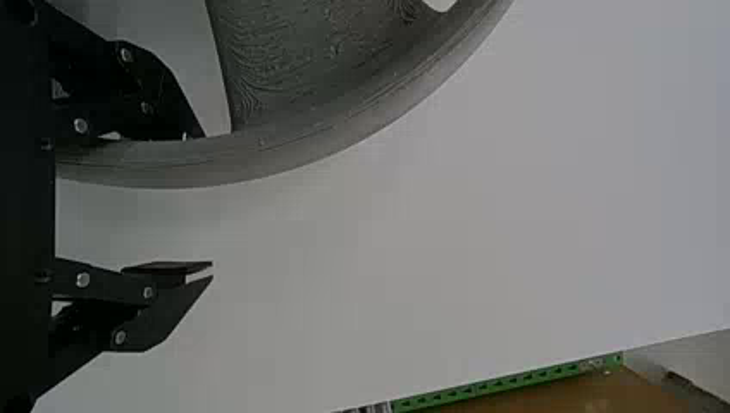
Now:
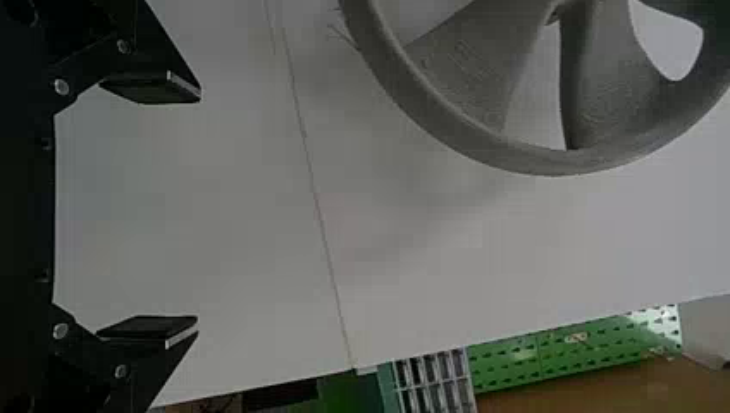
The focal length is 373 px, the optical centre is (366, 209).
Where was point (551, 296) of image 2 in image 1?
[310, 356]
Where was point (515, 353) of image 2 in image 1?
hidden
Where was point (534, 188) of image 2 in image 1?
[279, 185]
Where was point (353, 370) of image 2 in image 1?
out of view
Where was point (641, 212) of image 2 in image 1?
[451, 226]
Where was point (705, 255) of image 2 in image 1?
[548, 293]
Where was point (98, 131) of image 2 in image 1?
out of view
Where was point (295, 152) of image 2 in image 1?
out of view
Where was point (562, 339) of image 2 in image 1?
hidden
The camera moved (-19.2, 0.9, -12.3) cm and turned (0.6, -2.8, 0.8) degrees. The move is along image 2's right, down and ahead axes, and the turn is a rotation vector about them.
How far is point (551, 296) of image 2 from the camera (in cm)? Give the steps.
In image 1: (310, 356)
Lens distortion: small
Without the rotation = (310, 356) rotated by (-0.6, 2.8, -0.8) degrees = (330, 360)
Disparity in x = 330 - 551 = -221 px
Pixels from centre = 330 - 366 = -36 px
Depth = (focal length × move right - pixels from centre × move ahead) / disparity = (373 × (-19.2) - (-36) × (-12.3)) / (-221) = (-7161.6 - 442.8) / (-221) = -7604.4 / (-221) = 34.4 cm
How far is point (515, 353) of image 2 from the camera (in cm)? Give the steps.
In image 1: hidden, so can't triangulate
Estimated depth ≈ 123.3 cm
